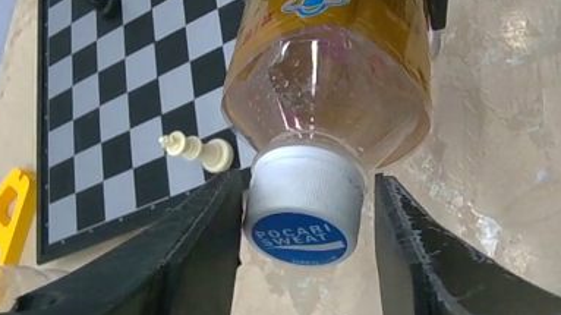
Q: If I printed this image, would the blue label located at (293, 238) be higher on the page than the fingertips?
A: no
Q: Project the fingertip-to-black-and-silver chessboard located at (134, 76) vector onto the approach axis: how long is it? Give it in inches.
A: 10.5 in
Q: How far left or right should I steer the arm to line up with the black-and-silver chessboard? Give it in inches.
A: 6.7 in to the left
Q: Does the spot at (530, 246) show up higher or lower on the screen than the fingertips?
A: lower
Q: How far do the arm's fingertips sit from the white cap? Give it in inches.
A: 0.4 in
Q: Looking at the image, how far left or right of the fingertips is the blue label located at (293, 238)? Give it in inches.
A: 0.1 in to the left
